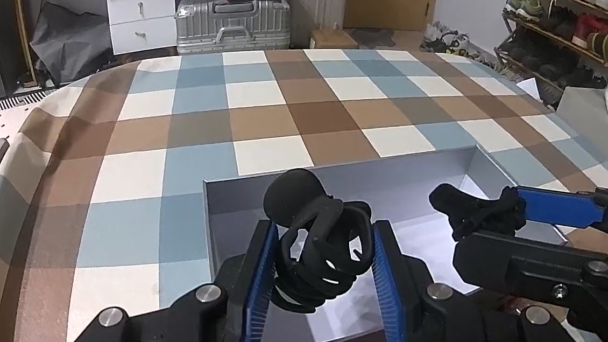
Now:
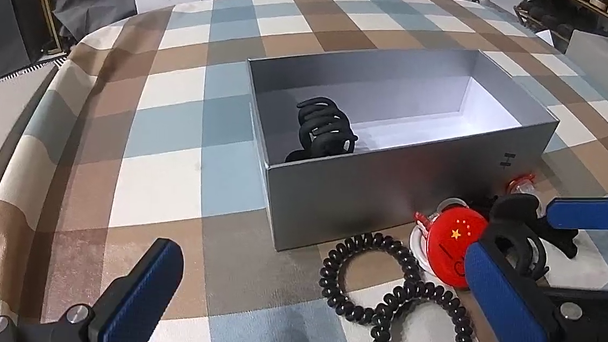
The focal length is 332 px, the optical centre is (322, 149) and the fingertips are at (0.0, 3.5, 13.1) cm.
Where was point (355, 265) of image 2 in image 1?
out of view
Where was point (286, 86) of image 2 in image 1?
[247, 207]
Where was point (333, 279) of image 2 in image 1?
out of view
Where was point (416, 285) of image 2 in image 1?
out of view
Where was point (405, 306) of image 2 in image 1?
out of view
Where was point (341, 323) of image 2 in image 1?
out of view
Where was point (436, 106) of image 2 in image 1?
[428, 207]
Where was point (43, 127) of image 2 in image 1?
out of view
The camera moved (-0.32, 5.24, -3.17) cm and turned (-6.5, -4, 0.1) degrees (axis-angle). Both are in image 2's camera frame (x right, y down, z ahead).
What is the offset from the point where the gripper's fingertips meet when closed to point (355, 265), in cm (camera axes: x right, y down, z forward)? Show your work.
Same point in image 1: out of view, so can't triangulate
Depth: about 16.8 cm
Right of the camera: about 1.8 cm
Down from the camera: about 6.2 cm
From the fingertips = (right, down, depth) - fingertips = (1.8, 6.2, 16.8) - (0.0, 3.5, 13.1) = (1.8, 2.7, 3.7) cm
If I closed now, would that point be between the fingertips? no
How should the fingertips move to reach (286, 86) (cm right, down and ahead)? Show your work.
Same point in image 1: (247, 207)
Lens distortion: small
With the camera's turn undone = (247, 207) rotated by (6.5, 4, -0.1) degrees = (272, 168)
Shift in y = 168 - 86 = 82 px
Pixels from centre = 168 - 149 = 19 px
Depth = (focal length * move down - pixels from centre * move ahead) / shift = (332 * 5.24 - 19 * (-3.17)) / 82 = (1739.68 - (-60.23)) / 82 = 1799.91 / 82 = 22.0 cm
Right of the camera = (x - centre x) * depth / focal length = (286 - 322) * 22.0 / 332 = -2.4 cm
Down from the camera = (y - centre y) * depth / focal length = (86 - 149) * 22.0 / 332 = -4.2 cm
From the fingertips = (right, down, depth) - fingertips = (-2.4, -4.2, 22.0) - (0.0, 3.5, 13.1) = (-2.4, -7.7, 8.9) cm
If I closed now, would that point be between the fingertips? no
